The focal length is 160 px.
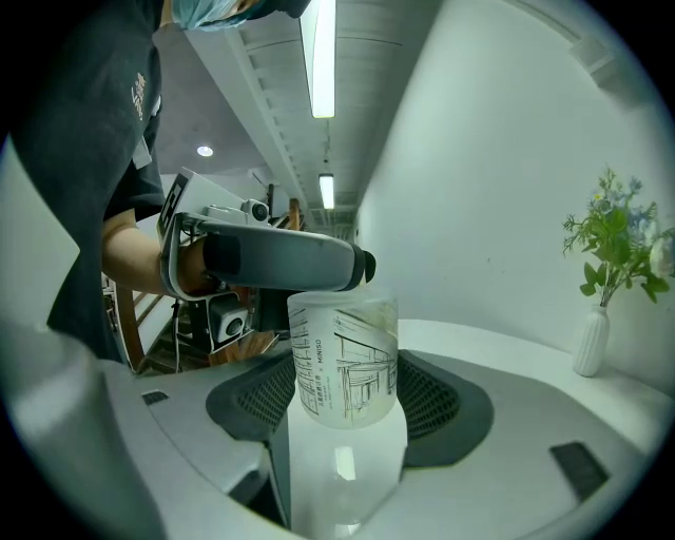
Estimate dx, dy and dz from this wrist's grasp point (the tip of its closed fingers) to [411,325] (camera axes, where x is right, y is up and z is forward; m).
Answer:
(0.281, -0.143, 0.437)

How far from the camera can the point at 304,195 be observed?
3165 millimetres

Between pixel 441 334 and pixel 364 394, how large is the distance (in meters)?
0.484

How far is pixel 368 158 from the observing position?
1.972 metres

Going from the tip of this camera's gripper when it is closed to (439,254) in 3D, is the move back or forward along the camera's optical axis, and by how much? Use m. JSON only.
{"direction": "forward", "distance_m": 0.615}

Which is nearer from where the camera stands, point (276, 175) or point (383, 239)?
point (383, 239)

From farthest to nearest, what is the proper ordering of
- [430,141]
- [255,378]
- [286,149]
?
1. [286,149]
2. [430,141]
3. [255,378]

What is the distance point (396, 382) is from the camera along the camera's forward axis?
3.49 inches

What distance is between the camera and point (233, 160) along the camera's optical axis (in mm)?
2703

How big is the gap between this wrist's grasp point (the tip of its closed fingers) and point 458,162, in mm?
806

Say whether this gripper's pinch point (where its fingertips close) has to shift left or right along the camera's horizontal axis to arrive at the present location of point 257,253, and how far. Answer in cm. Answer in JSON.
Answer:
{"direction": "left", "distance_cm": 2.5}

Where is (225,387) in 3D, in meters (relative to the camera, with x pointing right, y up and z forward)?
(-0.047, -0.048, 0.050)

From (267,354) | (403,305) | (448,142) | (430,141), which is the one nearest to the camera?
(267,354)

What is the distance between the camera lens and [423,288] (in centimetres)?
89.7

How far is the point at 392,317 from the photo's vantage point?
0.286 feet

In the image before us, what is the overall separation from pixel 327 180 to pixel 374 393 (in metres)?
2.572

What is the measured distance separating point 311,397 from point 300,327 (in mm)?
46

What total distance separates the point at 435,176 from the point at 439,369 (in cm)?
92.3

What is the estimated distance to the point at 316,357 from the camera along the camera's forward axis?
79 mm

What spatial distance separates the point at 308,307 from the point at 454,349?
1.448 ft

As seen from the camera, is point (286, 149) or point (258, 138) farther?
point (286, 149)

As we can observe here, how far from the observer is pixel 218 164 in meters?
2.673

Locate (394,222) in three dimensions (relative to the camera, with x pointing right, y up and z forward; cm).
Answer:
(49.3, 43.8, 129.8)

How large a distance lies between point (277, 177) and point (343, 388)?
2805mm

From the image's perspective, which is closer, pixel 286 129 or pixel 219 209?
pixel 219 209

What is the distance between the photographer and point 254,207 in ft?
0.451

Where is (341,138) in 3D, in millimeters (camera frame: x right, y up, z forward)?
(42, 1719, 1688)
